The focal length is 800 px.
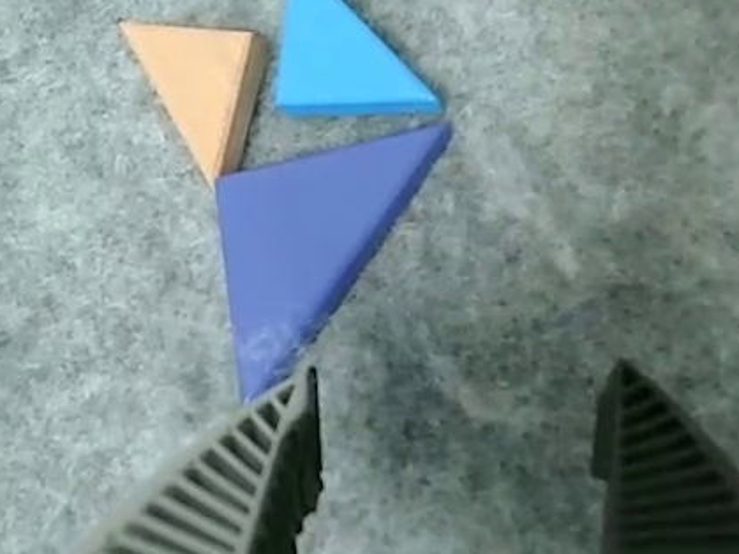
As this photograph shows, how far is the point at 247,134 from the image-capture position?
0.15 metres

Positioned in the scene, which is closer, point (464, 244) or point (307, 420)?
point (307, 420)

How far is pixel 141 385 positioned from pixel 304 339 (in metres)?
0.04

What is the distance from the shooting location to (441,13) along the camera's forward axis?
0.485 feet

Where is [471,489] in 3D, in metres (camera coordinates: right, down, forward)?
(0.017, 0.034, 0.130)

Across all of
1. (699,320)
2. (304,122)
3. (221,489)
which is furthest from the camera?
(304,122)

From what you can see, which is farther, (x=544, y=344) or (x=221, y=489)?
(x=544, y=344)

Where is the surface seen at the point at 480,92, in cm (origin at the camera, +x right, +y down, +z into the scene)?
(2.0, -3.3, 14.2)

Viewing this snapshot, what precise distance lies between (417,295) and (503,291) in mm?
15

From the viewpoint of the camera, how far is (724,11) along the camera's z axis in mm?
134

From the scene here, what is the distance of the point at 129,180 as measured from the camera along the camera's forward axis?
15.8 cm

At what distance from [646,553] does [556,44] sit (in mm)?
90

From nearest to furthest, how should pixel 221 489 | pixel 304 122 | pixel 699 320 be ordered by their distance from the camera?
pixel 221 489
pixel 699 320
pixel 304 122

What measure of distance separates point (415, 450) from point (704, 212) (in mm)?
61

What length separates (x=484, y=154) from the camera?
0.459ft

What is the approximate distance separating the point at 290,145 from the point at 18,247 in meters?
0.06

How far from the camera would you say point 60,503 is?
149 mm

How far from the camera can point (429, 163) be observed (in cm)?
13.6

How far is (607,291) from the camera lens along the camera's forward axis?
13.0 cm

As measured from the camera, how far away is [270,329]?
0.440 feet

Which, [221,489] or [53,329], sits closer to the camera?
[221,489]

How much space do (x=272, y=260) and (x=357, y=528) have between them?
0.153ft

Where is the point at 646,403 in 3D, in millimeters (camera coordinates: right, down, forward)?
(36, 17, 106)
